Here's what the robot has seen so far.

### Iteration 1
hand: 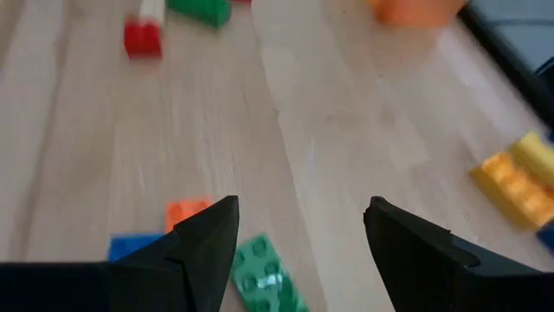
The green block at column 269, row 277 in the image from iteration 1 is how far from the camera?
roughly 175 mm
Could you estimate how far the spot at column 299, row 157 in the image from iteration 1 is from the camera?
roughly 248 mm

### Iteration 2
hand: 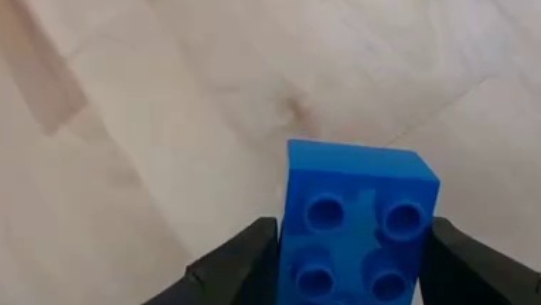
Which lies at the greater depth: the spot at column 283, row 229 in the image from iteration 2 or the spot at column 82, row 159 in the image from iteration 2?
the spot at column 82, row 159 in the image from iteration 2
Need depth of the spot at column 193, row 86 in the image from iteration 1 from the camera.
roughly 272 mm
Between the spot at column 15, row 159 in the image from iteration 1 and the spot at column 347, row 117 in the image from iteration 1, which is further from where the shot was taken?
the spot at column 347, row 117 in the image from iteration 1
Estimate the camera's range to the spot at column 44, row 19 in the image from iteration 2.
roughly 210 mm
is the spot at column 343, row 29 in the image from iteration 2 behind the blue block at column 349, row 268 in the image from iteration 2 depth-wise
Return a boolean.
true
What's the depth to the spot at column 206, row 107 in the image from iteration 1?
roughly 260 mm
